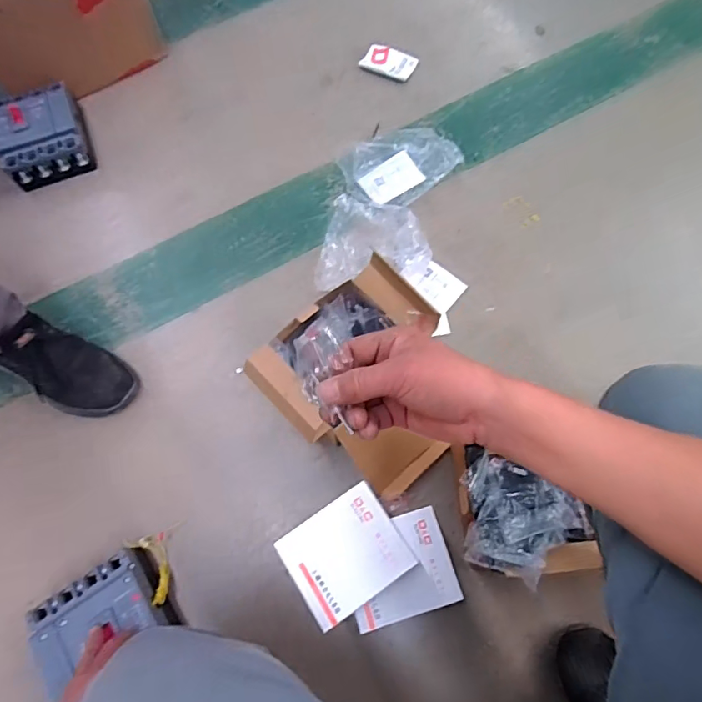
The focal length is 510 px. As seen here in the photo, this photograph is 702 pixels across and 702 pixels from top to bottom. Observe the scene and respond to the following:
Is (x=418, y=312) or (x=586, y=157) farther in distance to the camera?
(x=586, y=157)

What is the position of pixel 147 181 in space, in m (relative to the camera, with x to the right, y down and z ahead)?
(-0.388, -0.325, 0.968)

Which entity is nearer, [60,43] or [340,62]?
[60,43]

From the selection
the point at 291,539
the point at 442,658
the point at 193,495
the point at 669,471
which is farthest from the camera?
the point at 193,495

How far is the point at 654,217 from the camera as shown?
860 millimetres

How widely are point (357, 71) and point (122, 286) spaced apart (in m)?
0.624

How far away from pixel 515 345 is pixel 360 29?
2.366ft

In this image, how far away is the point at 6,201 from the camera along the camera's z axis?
92.8cm

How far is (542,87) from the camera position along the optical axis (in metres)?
0.979

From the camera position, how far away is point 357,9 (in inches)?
40.83

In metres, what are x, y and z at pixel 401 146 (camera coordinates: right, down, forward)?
(0.093, -0.376, 0.929)

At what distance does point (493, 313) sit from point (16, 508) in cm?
80.3

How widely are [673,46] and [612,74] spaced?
0.163m

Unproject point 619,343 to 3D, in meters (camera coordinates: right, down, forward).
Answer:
(0.416, -0.012, 0.785)

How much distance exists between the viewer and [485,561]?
1.939ft

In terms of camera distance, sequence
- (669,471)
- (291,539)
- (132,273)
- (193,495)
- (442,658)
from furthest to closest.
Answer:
(132,273) → (193,495) → (442,658) → (291,539) → (669,471)

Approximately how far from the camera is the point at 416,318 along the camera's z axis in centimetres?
68.5

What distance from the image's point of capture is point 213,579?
70.8 centimetres

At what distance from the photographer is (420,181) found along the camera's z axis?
0.901 meters

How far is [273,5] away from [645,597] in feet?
3.917

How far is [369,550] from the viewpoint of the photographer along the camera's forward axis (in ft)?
1.933

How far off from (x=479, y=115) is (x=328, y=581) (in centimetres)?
85.7

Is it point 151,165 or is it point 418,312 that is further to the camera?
point 151,165
